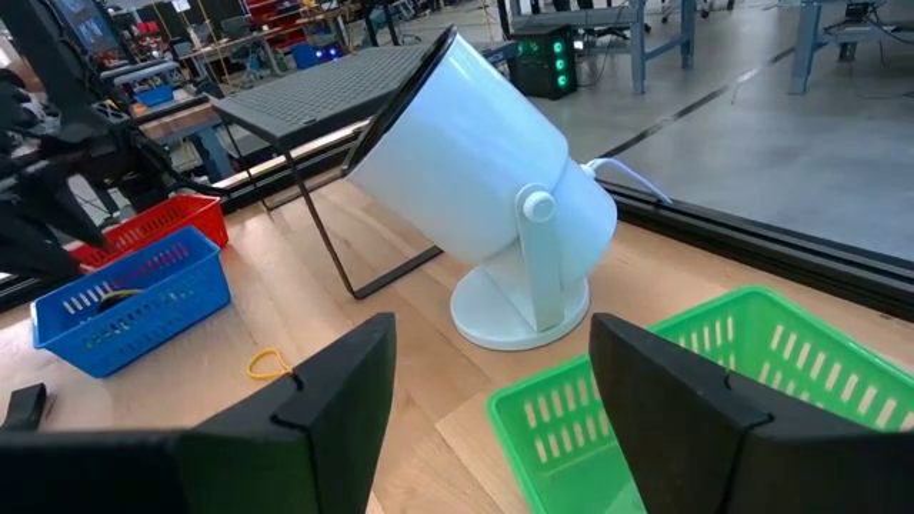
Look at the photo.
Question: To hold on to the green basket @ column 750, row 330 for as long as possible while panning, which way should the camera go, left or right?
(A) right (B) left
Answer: (A) right

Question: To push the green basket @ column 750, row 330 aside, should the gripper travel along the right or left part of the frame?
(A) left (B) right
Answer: (B) right

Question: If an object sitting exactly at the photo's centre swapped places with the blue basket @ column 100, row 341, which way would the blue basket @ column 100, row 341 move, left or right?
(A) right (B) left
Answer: (A) right

